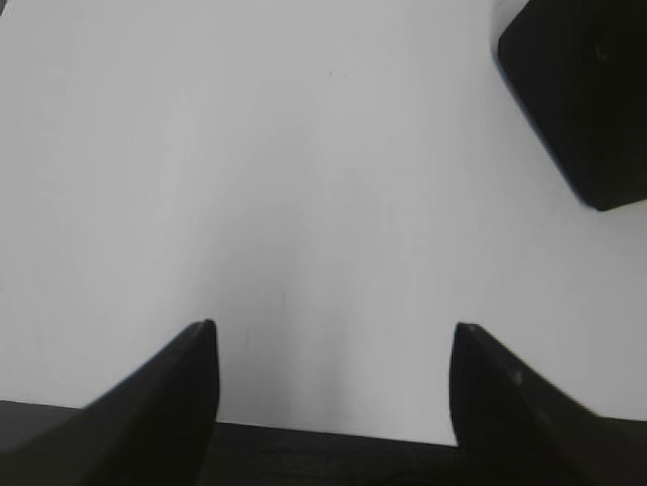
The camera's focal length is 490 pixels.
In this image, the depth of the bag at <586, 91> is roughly 12.2 inches.
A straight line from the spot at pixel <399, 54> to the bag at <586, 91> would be 5.6 inches long.
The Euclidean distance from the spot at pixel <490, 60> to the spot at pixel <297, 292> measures 9.4 inches.
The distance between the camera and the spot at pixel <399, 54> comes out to 15.5 inches.
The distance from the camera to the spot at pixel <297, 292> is 12.4 inches.
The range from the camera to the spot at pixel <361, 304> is 12.3 inches.
